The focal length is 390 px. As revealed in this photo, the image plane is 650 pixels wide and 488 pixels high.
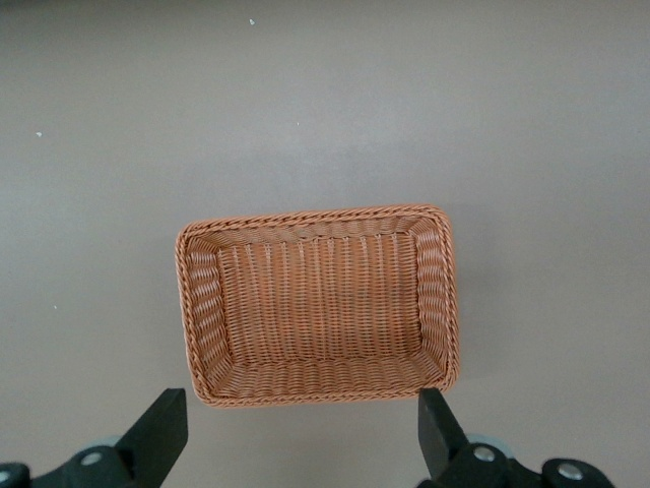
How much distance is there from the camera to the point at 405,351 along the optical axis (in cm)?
54.9

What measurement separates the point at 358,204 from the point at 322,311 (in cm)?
15.5

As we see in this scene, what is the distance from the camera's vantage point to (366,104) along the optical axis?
0.529 metres

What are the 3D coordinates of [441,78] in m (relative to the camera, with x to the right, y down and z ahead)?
(0.151, -0.227, 0.523)

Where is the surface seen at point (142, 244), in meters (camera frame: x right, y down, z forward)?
(-0.262, -0.006, 0.553)

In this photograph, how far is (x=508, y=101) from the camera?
0.523 metres

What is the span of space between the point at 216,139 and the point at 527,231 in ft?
1.455

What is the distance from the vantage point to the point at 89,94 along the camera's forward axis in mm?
539

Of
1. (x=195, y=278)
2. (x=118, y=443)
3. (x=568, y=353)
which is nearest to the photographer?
(x=118, y=443)

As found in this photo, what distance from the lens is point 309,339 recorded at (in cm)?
55.1

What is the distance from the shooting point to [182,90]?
1.755 feet

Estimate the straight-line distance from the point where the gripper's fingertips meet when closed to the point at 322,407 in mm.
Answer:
427

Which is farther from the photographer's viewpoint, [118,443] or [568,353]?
[568,353]

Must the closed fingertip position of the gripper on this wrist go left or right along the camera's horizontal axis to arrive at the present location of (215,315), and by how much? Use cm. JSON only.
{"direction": "left", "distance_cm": 14.3}

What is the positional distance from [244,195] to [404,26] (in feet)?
1.022

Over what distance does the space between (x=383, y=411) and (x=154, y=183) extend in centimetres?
45.3

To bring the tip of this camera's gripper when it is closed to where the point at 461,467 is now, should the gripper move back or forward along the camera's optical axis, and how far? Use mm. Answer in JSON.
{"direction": "back", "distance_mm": 65}

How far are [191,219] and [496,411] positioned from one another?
508 millimetres

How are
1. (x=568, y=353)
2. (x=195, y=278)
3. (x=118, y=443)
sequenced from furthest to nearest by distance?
(x=568, y=353), (x=195, y=278), (x=118, y=443)

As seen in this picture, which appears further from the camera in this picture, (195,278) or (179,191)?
(179,191)

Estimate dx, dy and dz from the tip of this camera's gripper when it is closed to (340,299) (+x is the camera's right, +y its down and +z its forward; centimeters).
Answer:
(2.8, 0.8, 38.1)

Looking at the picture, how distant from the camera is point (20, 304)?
0.565 metres

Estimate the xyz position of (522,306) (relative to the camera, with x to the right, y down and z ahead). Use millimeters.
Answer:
(269, 80, 543)

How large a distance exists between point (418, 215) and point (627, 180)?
303mm

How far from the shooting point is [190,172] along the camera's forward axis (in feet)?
1.783

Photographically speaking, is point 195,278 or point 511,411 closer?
point 195,278

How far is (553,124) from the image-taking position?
0.523m
